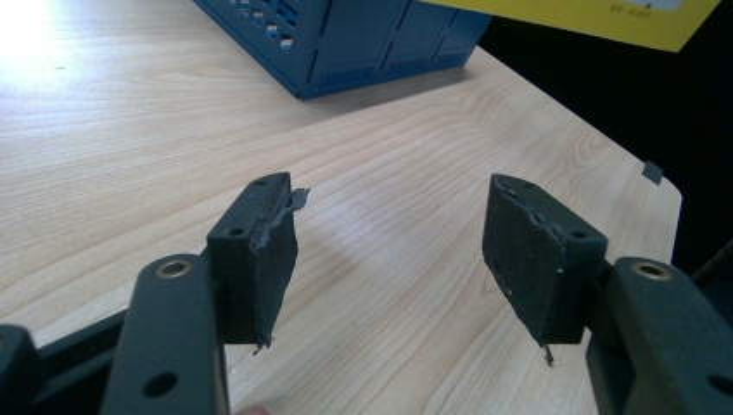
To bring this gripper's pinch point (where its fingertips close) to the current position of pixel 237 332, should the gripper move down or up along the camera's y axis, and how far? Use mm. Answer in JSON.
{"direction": "down", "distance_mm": 26}

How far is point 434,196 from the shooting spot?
25.6cm

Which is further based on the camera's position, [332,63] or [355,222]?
[332,63]

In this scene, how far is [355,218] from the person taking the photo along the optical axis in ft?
0.711

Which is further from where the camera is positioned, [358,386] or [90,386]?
[358,386]

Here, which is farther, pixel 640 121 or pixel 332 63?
pixel 640 121

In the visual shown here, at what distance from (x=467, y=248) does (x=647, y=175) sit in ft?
1.027

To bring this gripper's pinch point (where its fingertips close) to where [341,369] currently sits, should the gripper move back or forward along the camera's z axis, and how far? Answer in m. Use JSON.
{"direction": "forward", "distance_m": 0.045}

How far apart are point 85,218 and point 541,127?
40.4cm

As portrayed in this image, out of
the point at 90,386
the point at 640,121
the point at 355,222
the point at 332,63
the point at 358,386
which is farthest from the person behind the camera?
the point at 640,121

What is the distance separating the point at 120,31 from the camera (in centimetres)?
25.4

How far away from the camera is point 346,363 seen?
0.159 metres

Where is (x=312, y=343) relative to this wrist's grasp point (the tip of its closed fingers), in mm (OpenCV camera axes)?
(-33, 56, 48)

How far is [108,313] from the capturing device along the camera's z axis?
14.0 centimetres

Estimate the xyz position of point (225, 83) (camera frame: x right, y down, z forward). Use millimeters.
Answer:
(-97, -85, 257)

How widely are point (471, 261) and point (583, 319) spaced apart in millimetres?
147

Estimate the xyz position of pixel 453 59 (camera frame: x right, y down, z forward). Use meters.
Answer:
(0.095, -0.161, 0.407)

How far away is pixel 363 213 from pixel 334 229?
0.024 m

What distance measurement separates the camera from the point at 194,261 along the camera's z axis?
0.076m

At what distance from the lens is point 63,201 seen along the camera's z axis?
6.40 inches

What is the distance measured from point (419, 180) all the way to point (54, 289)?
0.665 ft

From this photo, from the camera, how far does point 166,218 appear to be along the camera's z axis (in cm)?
17.5

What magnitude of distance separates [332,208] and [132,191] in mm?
100

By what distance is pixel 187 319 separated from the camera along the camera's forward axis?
6.1 centimetres

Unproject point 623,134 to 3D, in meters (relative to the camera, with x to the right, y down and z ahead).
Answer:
(0.390, -0.112, 0.565)

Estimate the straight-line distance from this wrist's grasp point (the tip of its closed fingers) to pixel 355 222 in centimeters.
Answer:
10.5

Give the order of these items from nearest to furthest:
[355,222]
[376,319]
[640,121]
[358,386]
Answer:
1. [358,386]
2. [376,319]
3. [355,222]
4. [640,121]
